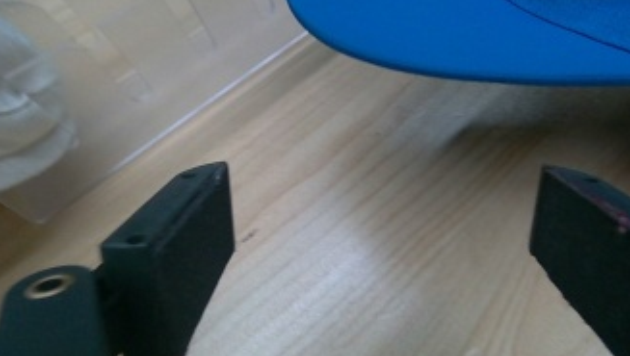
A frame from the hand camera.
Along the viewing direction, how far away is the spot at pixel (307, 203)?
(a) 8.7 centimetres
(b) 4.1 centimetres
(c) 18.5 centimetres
(c) 18.5 centimetres

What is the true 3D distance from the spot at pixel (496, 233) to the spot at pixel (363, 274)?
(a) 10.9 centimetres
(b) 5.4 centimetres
(b) 5.4 centimetres

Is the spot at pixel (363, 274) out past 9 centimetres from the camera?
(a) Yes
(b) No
(a) Yes

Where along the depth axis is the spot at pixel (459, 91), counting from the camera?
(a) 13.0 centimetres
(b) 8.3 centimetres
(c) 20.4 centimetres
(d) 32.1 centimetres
(c) 20.4 centimetres

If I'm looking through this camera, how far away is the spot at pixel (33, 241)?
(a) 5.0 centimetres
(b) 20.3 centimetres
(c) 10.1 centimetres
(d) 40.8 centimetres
(b) 20.3 centimetres

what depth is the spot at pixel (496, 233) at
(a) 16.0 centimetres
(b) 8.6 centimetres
(a) 16.0 centimetres

